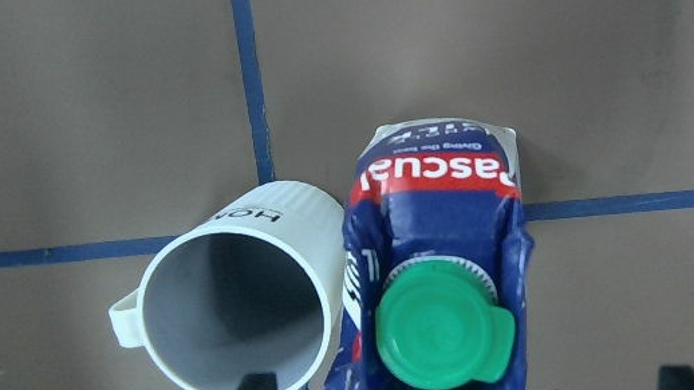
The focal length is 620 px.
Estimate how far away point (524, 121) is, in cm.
33.2
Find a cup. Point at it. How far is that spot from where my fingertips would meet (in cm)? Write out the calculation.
Where the fingertips would meet: pixel (463, 382), depth ≈ 16.0 cm
Cup: pixel (237, 298), depth ≈ 34.1 cm
Ahead = object depth − fingertip depth = 34.1 − 16.0 = 18.1 cm
Right of the fingertips ≈ -11.0 cm
Down from the fingertips ≈ 1.9 cm
Distance = √(ahead² + right² + down²) = √(18.1² + (-11.0)² + 1.9²) = 21.3 cm
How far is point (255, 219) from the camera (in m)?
0.267
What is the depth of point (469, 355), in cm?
15.6
